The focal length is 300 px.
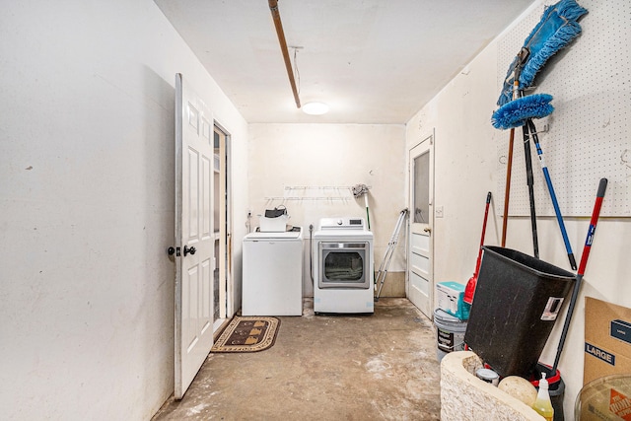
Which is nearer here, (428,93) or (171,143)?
(171,143)

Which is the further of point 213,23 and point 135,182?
point 213,23

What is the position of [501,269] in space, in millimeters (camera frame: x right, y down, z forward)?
(948, 302, 1518)

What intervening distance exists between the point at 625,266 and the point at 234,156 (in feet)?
10.6

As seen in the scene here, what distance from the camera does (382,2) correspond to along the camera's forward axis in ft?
5.51

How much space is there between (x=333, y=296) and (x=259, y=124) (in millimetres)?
2447

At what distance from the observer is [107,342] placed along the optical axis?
4.25 feet

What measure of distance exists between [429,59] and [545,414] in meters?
2.32

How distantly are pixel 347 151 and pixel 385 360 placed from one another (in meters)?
2.64

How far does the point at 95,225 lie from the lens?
48.4 inches

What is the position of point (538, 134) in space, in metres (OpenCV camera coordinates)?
(1.21, -0.41, 1.61)

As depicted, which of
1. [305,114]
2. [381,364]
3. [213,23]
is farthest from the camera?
[305,114]

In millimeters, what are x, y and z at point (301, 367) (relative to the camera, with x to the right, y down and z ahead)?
(-109, 1192, 2262)

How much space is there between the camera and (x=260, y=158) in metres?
4.05

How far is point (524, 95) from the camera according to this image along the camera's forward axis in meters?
1.69

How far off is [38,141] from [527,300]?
1.98 metres

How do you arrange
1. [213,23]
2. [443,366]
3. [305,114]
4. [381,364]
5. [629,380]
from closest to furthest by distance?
[629,380], [443,366], [213,23], [381,364], [305,114]

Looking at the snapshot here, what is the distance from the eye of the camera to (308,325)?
3082mm

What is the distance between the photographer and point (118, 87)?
4.53 feet

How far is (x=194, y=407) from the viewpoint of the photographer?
1788 mm

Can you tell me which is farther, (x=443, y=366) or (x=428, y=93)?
(x=428, y=93)

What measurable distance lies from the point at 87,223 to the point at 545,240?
2.16 metres

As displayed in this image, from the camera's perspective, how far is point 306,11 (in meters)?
1.76
